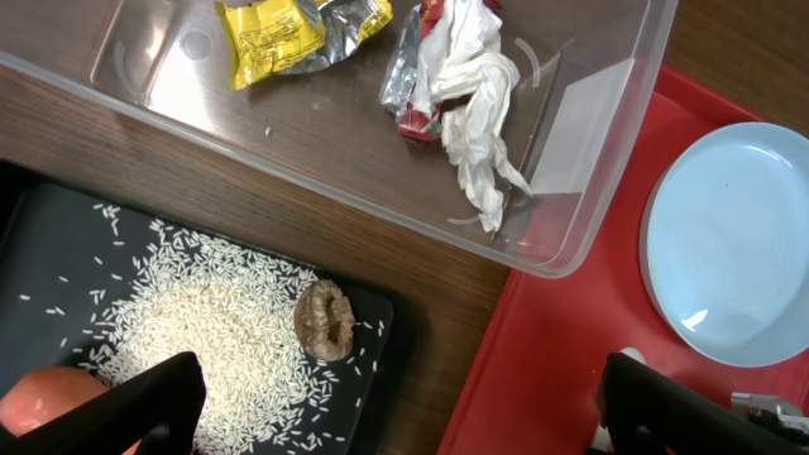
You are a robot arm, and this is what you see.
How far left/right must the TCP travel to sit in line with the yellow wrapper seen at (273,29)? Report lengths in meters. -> Laterally, the yellow wrapper seen at (273,29) lies away from the gripper tips by 0.080 metres left.
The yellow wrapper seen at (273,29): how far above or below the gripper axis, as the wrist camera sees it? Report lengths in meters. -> The gripper's vertical error to the yellow wrapper seen at (273,29), expressed in its own frame, is 0.072 metres up.
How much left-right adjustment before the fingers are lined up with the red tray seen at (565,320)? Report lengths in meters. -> Compared with the fingertips, the red tray seen at (565,320) sits off to the side by 0.121 metres right.
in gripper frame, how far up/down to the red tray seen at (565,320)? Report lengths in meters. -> The TCP, moving up or down in the tool frame to center on the red tray seen at (565,320), needs to go 0.125 metres down.
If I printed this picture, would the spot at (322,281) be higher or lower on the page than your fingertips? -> In the picture, the spot at (322,281) appears higher than the fingertips.
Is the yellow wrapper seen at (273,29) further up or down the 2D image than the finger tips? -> The yellow wrapper seen at (273,29) is further up in the 2D image.
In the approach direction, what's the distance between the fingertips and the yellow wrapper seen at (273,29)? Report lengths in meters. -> The approach depth from the fingertips to the yellow wrapper seen at (273,29) is about 0.208 metres.
